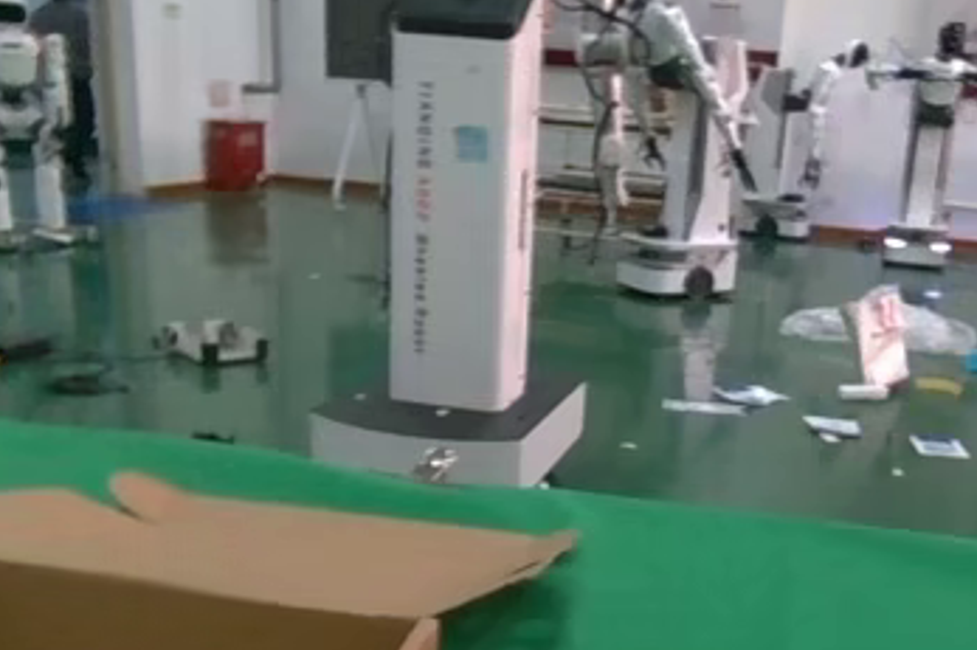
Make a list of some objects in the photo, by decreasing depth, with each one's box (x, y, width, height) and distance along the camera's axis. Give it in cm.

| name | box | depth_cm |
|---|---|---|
| red box | [206, 118, 59, 73] | 710.2 |
| white humanoid robot | [743, 39, 127, 203] | 655.9 |
| clear plastic bag | [780, 287, 197, 70] | 506.6 |

